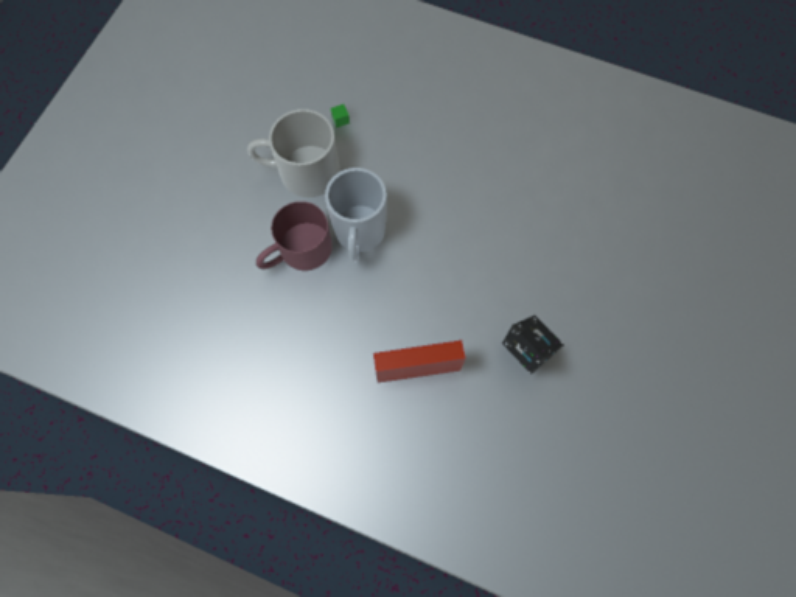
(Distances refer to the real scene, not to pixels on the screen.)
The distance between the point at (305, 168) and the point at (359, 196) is 0.084 m.
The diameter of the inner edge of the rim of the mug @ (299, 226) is 0.071 m.
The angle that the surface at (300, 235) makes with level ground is 1°.
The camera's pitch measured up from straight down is 19°.
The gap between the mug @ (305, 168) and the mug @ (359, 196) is 0.038 m.
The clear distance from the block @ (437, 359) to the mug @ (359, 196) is 0.131 m.
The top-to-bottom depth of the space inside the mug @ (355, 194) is 0.091 m.
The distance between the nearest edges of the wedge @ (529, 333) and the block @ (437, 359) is 0.060 m.
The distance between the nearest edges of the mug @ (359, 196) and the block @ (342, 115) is 0.134 m.
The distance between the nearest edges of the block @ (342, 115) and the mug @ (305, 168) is 0.039 m.
